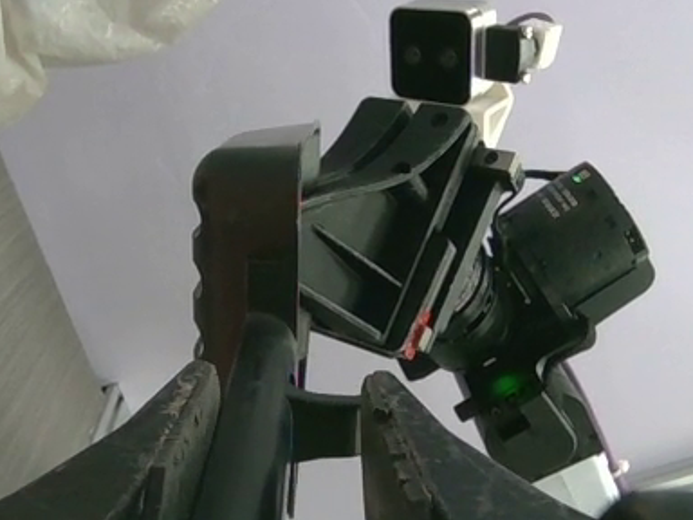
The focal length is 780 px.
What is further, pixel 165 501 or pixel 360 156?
pixel 360 156

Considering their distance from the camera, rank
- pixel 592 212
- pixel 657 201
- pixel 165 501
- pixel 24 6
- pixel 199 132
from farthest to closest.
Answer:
1. pixel 657 201
2. pixel 199 132
3. pixel 592 212
4. pixel 24 6
5. pixel 165 501

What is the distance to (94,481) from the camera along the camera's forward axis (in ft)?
0.282

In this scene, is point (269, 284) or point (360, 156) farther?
point (360, 156)

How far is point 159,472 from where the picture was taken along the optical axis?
0.089m

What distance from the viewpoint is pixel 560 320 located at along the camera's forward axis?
390 millimetres

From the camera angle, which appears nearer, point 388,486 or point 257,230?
point 388,486

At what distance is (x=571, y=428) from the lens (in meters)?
0.408

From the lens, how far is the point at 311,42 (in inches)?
27.73

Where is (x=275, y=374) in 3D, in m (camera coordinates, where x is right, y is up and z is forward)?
(-0.014, -0.022, 0.148)

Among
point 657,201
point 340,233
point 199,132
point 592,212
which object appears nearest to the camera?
point 340,233

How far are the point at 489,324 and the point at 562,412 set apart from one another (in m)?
0.068

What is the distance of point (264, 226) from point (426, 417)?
77 mm

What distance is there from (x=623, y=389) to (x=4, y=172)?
2.137 feet

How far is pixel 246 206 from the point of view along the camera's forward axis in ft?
0.584

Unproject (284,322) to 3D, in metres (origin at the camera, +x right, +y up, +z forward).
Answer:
(-0.014, -0.014, 0.177)

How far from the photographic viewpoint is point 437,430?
0.107 metres

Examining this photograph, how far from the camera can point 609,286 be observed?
38.3cm

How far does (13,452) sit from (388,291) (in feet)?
1.157

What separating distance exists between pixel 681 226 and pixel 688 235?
0.013 meters

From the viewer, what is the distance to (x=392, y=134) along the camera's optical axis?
1.042ft

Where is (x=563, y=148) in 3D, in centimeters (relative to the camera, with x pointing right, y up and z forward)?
(20.5, 10.4, 75.6)
